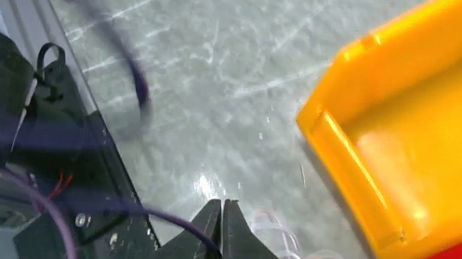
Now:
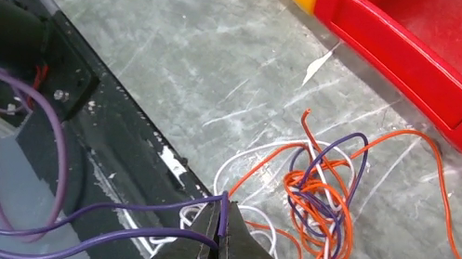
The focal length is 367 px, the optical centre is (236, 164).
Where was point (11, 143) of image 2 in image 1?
[6, 241]
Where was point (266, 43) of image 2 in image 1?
[323, 256]
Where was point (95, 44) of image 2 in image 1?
[131, 168]
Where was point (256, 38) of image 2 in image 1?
[313, 245]
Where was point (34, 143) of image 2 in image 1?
[35, 254]
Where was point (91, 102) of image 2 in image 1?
[114, 235]
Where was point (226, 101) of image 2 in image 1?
out of view
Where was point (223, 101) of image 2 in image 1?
out of view
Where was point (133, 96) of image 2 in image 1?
hidden
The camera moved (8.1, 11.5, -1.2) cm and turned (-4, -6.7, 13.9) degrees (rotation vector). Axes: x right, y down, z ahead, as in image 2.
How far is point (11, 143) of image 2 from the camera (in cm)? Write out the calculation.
Same point in image 1: (6, 241)
Lens distortion: small
With the camera's turn undone = (6, 241) rotated by (4, 6.7, -13.9) degrees = (84, 255)
Disparity in y = 255 - 143 = 112 px
Pixels from centre = 255 - 164 = 91 px
Depth = (focal length × move down - pixels from centre × move ahead) / disparity = (367 × 11.5 - 91 × (-1.2)) / 112 = (4220.5 - (-109.2)) / 112 = 4329.7 / 112 = 38.7 cm
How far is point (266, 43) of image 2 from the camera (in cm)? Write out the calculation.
Same point in image 1: (323, 256)
Lens distortion: small
With the camera's turn undone = (323, 256) rotated by (4, 6.7, -13.9) degrees = (385, 203)
Disparity in y = 203 - 43 = 160 px
Pixels from centre = 203 - 164 = 39 px
Depth = (focal length × move down - pixels from centre × move ahead) / disparity = (367 × 11.5 - 39 × (-1.2)) / 160 = (4220.5 - (-46.8)) / 160 = 4267.3 / 160 = 26.7 cm
